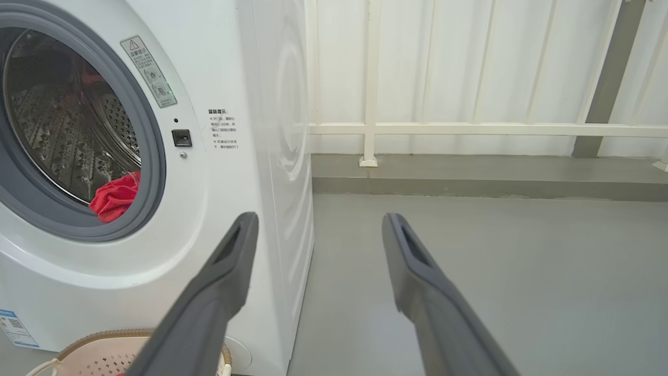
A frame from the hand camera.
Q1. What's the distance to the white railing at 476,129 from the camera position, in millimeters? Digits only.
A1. 1108

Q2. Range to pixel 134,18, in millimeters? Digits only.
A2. 293

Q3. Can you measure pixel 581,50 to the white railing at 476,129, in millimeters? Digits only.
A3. 421

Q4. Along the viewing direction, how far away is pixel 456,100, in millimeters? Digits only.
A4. 1124

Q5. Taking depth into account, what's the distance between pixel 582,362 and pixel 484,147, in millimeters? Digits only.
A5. 822

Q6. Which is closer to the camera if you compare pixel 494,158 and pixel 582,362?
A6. pixel 582,362

